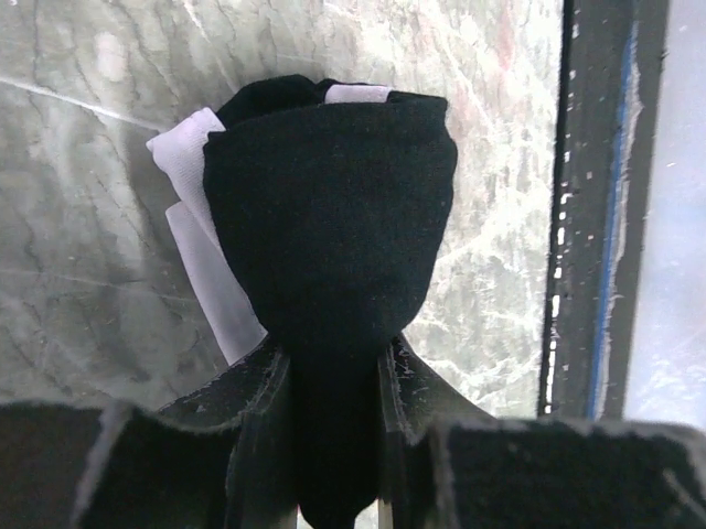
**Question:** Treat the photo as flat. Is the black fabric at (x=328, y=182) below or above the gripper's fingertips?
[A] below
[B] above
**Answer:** [B] above

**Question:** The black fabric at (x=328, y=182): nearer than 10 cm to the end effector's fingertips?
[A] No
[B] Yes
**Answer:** [B] Yes

